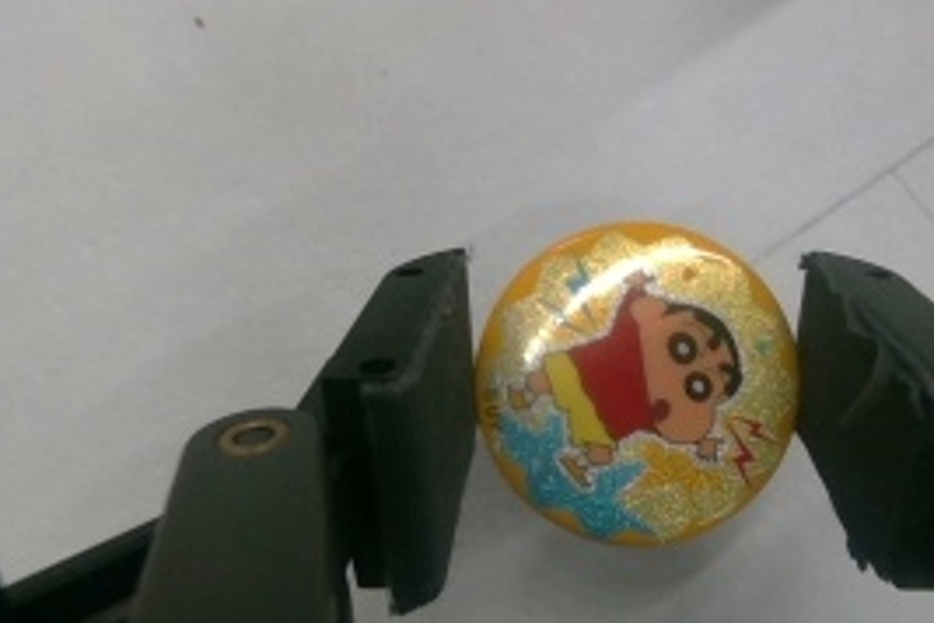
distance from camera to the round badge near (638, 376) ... 3.7 inches.
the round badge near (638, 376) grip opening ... 1.6 inches.
